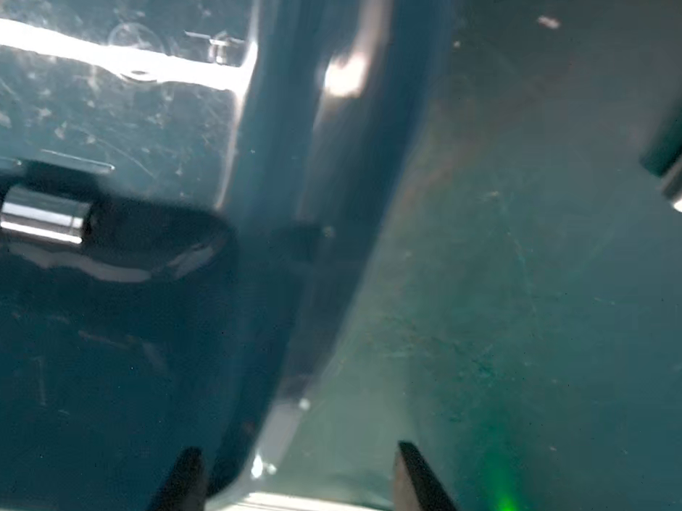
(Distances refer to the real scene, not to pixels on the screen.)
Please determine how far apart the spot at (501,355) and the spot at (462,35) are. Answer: 11.6 cm
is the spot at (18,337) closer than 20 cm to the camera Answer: yes
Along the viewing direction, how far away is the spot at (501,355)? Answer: 18.6 cm
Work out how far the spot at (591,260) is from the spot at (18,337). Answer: 16.1 cm
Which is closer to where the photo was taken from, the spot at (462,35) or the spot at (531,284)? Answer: the spot at (462,35)
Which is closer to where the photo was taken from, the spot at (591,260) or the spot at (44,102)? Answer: the spot at (44,102)
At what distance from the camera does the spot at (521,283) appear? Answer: 16.0 cm
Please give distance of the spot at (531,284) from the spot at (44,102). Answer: 14.6 cm
